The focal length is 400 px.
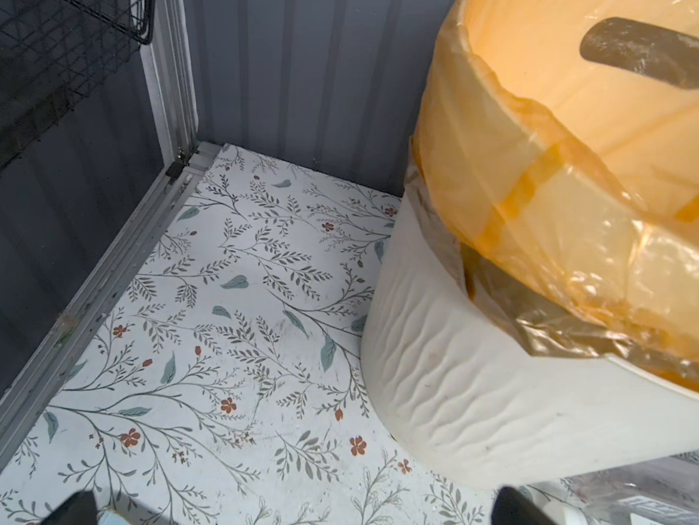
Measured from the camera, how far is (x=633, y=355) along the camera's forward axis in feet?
0.56

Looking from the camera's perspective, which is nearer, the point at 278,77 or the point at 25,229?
the point at 25,229

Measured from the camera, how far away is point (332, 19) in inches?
17.88

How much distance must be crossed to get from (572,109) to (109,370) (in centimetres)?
45.9

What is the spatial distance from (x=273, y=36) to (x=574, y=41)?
314mm

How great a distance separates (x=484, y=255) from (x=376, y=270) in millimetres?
322

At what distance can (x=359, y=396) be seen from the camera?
1.311 ft

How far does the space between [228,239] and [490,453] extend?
0.35 m

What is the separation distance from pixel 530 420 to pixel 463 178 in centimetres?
14.1

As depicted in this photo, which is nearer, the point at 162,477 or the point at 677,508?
the point at 162,477

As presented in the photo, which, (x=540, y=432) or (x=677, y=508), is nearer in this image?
(x=540, y=432)

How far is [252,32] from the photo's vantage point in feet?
1.57

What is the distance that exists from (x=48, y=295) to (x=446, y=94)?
1.455 feet

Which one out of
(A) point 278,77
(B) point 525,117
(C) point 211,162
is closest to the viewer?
(B) point 525,117

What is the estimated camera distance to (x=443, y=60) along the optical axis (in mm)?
195

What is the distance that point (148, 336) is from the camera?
0.39m

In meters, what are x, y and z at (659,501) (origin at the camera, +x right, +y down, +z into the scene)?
(0.240, 0.178, 0.345)

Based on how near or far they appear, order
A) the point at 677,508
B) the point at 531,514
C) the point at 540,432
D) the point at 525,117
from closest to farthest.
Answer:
1. the point at 531,514
2. the point at 525,117
3. the point at 540,432
4. the point at 677,508

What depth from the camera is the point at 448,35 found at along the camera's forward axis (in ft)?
0.65

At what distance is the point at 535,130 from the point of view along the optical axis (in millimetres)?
156

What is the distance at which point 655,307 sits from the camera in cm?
14.0

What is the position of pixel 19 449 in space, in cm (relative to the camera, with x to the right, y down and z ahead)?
(-28.7, 15.2, 30.0)

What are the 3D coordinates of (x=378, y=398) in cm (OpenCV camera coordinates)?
(2.4, 11.9, 37.3)
